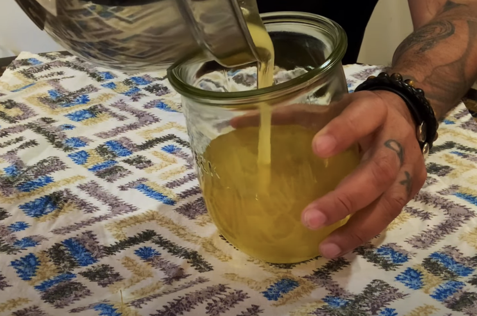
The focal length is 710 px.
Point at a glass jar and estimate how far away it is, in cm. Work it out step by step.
Location: (292, 134)
Edge pixels: (253, 256), (284, 12)
Span in pixels = sqrt((284 - 253)**2 + (256 - 12)**2) = 246 px
Real span ~ 15.8 cm
Distance from the camera = focal length * real span / span in pixels = 710 * 15.8 / 246 = 45.6 cm
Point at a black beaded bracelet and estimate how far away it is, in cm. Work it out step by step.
Location: (411, 103)
Edge pixels: (380, 73), (436, 138)
Span in pixels = sqrt((436 - 380)**2 + (138 - 73)**2) = 86 px
Real span ~ 6.1 cm
Distance from the camera = focal length * real span / span in pixels = 710 * 6.1 / 86 = 50.4 cm
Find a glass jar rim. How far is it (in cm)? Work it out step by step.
Location: (273, 88)
Edge pixels: (187, 97), (345, 36)
Span in pixels = sqrt((345 - 187)**2 + (97 - 36)**2) = 169 px
Real span ~ 10.1 cm
Distance from the camera = focal length * real span / span in pixels = 710 * 10.1 / 169 = 42.4 cm
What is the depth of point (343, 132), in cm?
42.7
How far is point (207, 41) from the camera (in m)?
0.355
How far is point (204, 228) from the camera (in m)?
0.519
